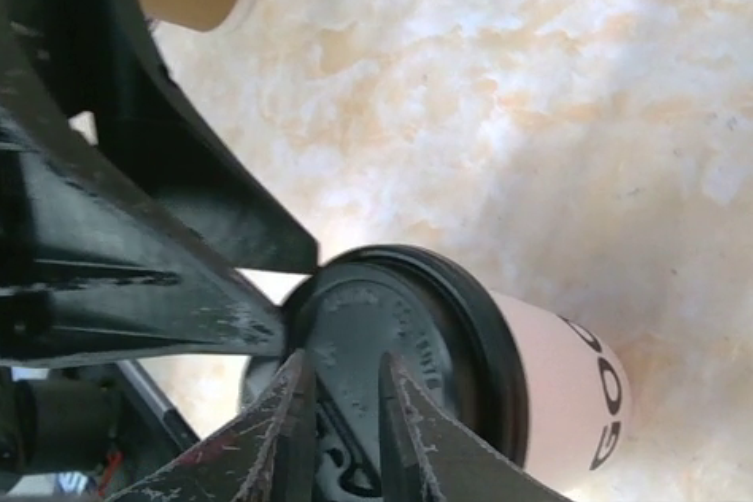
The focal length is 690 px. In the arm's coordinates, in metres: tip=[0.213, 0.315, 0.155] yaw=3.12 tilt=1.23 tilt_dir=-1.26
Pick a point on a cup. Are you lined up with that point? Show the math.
Cup: at (521, 374)
Where the gripper would land if lowered vertically: (616, 394)
Offset right in the image ≈ 0.018 m (measured in the arm's xy plane; from this camera angle, the point appears left of the landing spot)
Offset up in the image ≈ -0.001 m
Image right, in the arm's axes = (cos(yaw), sin(yaw)) = (cos(3.12), sin(3.12)) = (-1.000, 0.022)
Image up, in the arm's axes = (-sin(yaw), cos(yaw)) = (-0.022, -1.000)
Move = offset right · image right + offset up · image up = 0.018 · (-1.000, 0.022) + (-0.001) · (-0.022, -1.000) = (-0.018, 0.001) m
Target = tip + move = (0.213, 0.315) + (-0.018, 0.001) = (0.195, 0.316) m
Distance to move = √((-0.018)² + 0.001²) = 0.018 m
Lined up (within 0.02 m)? 0.018 < 0.02, so yes
